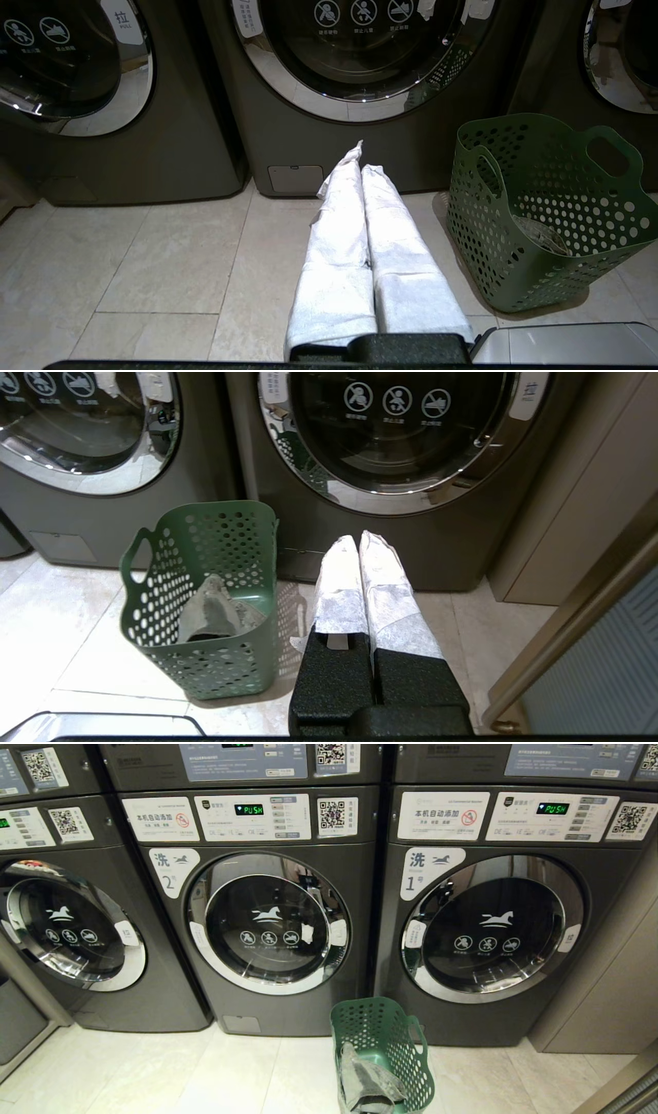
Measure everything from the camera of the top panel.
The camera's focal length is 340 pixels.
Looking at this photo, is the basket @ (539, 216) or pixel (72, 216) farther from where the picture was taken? Farther: pixel (72, 216)
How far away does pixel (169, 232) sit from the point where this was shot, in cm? Close to 101.2 cm.
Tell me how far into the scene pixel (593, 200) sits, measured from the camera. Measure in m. 0.718 m, roughly.
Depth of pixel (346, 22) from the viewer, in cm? 70.0 cm from the camera.
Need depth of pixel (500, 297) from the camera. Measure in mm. 725 mm.
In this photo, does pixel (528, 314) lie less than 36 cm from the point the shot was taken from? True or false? false
